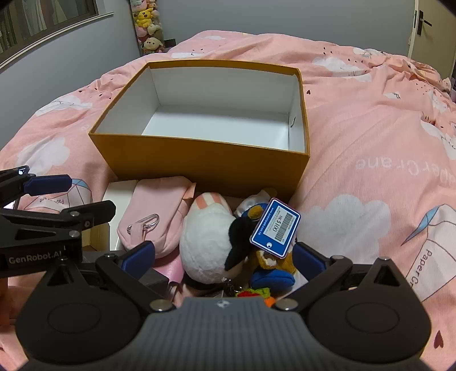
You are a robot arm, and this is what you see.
[request] the blue price tag, width
Answer in a sentence.
[reply] To grasp the blue price tag, the gripper must open about 4.0 centimeters.
[request] depth from camera for the white plush toy
Answer in a sentence.
[reply] The distance from the camera to the white plush toy is 21.8 centimeters.
